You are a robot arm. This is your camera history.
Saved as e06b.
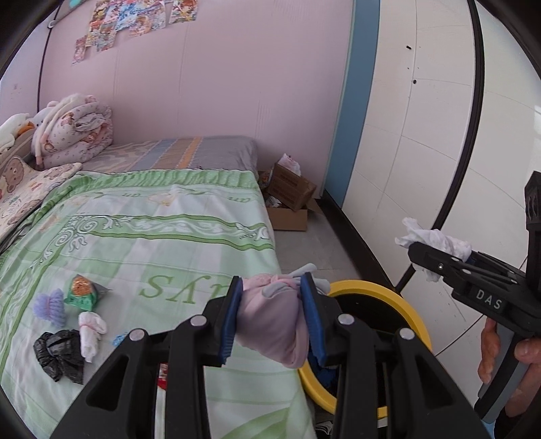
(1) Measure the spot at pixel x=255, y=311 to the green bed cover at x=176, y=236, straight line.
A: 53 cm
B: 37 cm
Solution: B
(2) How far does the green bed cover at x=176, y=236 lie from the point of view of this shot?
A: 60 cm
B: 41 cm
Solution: B
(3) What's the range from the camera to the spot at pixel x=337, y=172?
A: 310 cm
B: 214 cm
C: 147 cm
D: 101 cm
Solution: C
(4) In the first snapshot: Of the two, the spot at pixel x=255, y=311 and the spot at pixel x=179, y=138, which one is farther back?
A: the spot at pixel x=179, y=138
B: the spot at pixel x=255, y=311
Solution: A
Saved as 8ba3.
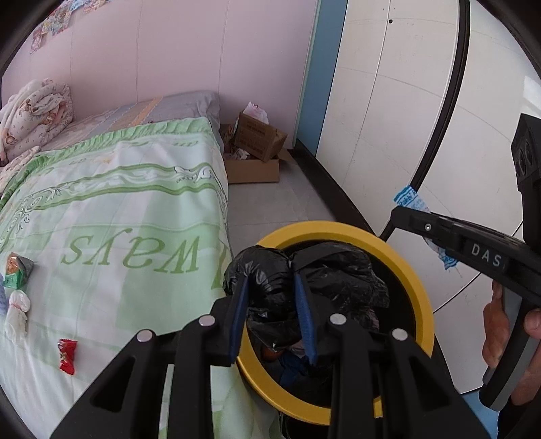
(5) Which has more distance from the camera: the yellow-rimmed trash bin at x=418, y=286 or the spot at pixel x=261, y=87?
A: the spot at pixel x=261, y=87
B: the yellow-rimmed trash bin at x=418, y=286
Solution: A
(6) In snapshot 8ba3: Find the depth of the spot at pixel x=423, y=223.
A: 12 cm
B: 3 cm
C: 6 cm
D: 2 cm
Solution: A
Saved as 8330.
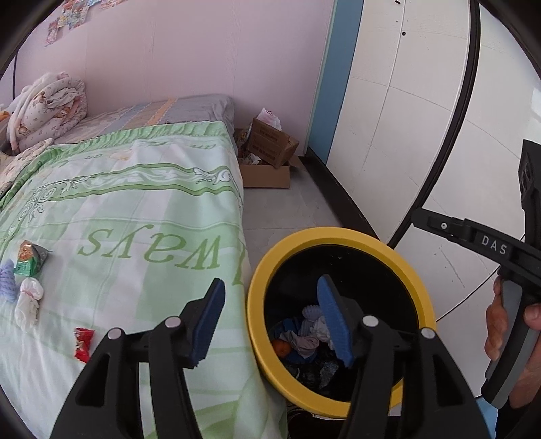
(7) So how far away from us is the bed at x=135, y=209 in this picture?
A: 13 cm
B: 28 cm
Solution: B
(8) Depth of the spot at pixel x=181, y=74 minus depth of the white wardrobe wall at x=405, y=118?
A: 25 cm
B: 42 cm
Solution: B
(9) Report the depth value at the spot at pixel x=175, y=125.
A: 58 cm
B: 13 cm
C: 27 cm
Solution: A
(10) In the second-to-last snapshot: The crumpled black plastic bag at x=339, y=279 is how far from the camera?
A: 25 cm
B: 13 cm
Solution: B
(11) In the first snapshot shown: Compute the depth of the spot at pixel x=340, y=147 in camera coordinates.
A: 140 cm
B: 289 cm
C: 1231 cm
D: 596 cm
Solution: A
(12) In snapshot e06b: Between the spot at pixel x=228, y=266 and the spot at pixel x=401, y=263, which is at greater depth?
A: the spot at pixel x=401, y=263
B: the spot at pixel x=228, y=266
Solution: A
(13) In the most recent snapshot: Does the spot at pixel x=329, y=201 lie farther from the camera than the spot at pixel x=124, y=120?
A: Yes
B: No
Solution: A
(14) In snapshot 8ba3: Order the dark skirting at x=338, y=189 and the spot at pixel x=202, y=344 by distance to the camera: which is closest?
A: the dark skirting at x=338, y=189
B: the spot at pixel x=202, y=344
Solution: B
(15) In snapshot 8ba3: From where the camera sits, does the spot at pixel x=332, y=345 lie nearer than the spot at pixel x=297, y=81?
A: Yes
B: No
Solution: A
